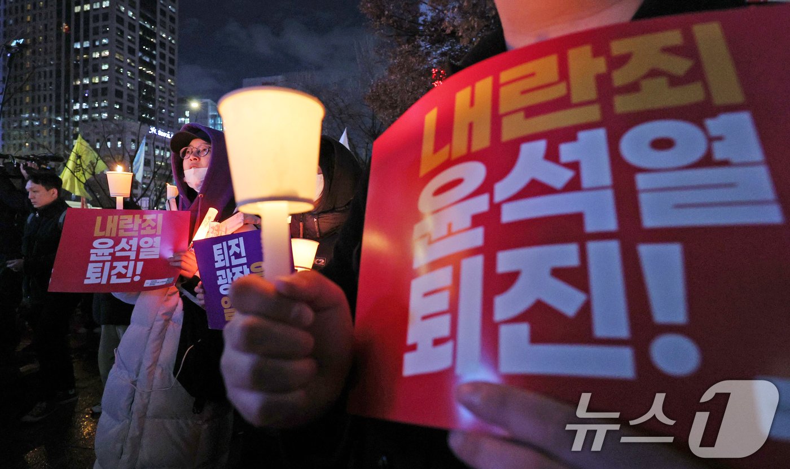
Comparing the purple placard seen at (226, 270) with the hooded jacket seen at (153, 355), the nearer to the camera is the purple placard.
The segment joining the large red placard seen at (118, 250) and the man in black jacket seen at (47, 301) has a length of 1.9m.
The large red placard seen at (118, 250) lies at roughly 1.7m from the camera.
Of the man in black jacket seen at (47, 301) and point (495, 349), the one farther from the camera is the man in black jacket seen at (47, 301).
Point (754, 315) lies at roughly 0.6m from the camera.
